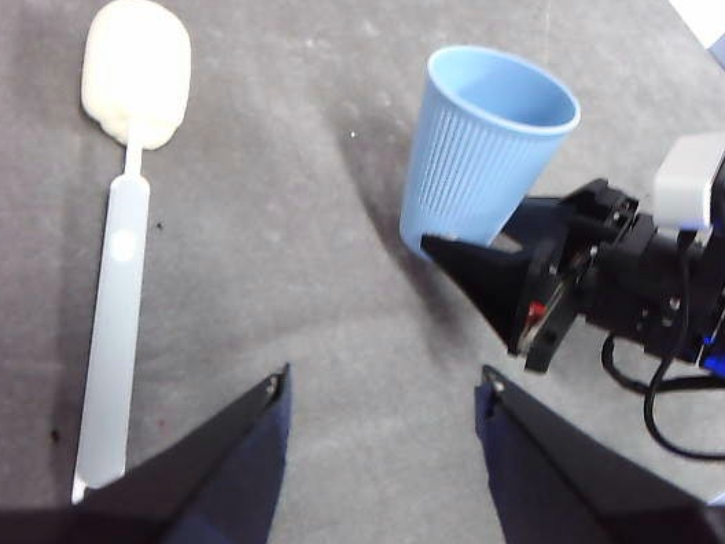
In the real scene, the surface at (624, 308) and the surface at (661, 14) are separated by 0.755 metres, point to point.
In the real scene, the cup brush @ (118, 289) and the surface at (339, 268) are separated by 0.132 metres, point to point.
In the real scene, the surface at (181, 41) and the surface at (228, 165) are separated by 0.074 metres, point to point.
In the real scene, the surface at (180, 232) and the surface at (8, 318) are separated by 0.094 metres, point to point.
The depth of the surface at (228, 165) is 0.386 metres.
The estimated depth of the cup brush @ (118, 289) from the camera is 0.296 metres.
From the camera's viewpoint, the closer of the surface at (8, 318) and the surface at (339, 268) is the surface at (8, 318).
